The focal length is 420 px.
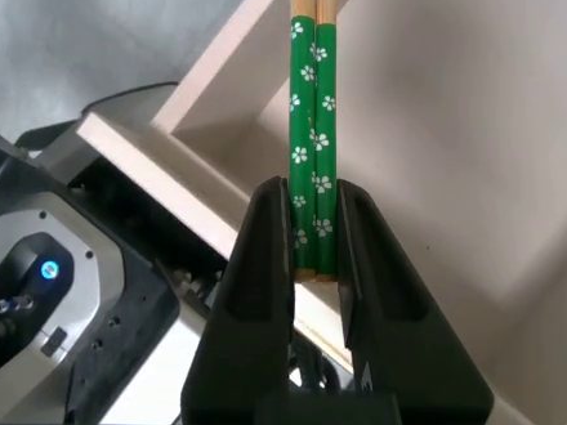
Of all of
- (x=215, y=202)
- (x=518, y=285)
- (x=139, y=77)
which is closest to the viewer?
(x=215, y=202)

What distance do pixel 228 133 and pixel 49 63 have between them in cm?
70.8

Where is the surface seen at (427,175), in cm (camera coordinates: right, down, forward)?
(14.0, -3.6, 41.3)

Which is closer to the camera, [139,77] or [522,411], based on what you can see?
[522,411]

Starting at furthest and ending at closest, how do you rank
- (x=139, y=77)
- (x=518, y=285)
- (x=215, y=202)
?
(x=139, y=77), (x=518, y=285), (x=215, y=202)

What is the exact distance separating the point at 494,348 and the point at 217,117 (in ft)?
1.055

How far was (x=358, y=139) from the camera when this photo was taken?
424 mm

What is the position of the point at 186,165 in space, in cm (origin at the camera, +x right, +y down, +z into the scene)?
(-7.1, -3.4, 30.7)

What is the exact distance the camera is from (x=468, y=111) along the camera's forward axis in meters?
0.410

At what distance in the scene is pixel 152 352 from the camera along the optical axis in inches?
15.42

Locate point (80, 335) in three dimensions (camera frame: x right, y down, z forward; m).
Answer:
(-0.192, 0.116, 0.398)

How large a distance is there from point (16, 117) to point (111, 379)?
2.506ft

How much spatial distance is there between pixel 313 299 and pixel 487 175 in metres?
0.243

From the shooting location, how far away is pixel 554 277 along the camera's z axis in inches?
14.71

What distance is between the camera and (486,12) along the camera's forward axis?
0.397 m

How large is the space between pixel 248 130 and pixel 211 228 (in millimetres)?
191

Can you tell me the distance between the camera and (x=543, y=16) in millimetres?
386

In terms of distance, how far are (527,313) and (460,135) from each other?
17.3 cm

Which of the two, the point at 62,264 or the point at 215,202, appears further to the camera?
the point at 62,264

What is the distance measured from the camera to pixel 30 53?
0.899 m

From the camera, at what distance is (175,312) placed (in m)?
0.393

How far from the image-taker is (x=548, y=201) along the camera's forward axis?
397mm
